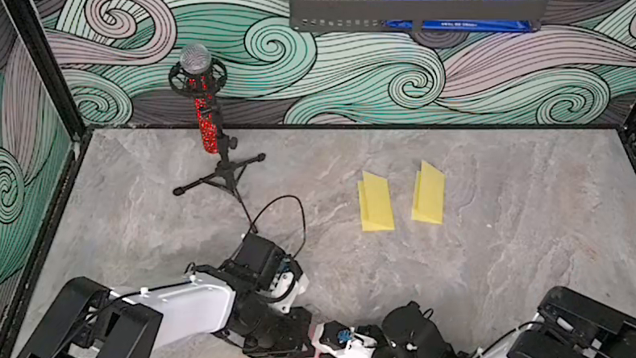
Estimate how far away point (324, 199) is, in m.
1.123
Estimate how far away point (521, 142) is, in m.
1.214
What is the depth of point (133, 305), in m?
0.523
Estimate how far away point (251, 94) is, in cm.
121.7
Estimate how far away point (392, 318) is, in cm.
77.4
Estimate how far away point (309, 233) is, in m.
1.071
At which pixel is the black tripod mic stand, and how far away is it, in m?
(205, 77), 0.979 m
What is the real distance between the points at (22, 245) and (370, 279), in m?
0.639
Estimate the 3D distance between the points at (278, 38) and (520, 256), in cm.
60.3
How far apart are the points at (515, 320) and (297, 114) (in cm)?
60.5
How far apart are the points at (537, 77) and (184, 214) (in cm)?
75.1
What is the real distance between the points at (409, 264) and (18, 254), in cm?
70.2
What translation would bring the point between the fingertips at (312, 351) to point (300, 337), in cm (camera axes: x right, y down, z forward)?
-1.4, -4.9, -9.4
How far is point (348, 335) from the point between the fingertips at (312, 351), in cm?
16.1
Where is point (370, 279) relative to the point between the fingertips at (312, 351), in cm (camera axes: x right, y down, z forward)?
9.7, -9.7, 9.0
